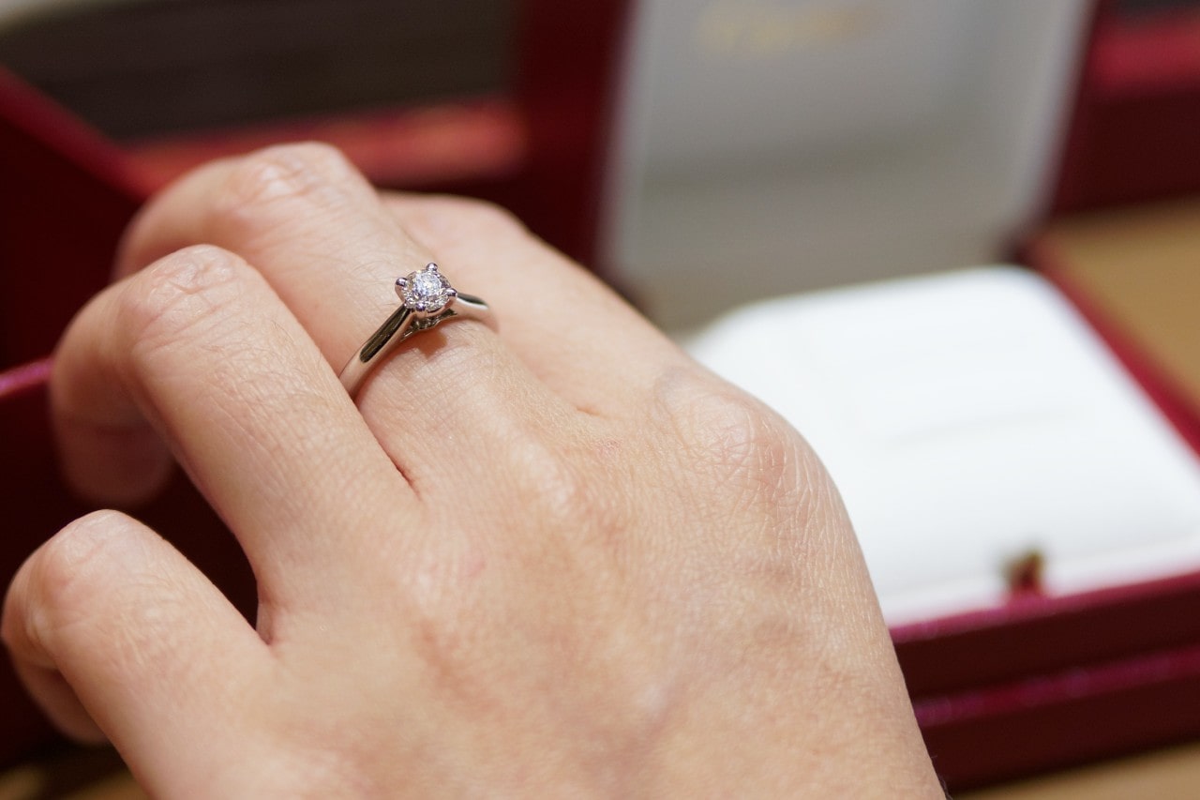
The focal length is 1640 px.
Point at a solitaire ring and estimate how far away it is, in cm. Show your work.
Pixel: (412, 319)
Edges: (338, 376), (453, 287)
Size in the image = sqrt((453 - 338)^2 + (376 - 287)^2) = 145 px
True size: about 1.6 cm
Distance = focal length * true size / size in the image = 1640 * 1.6 / 145 = 18.1 cm
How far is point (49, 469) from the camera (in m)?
0.204
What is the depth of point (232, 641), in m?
0.167
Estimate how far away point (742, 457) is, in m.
0.185
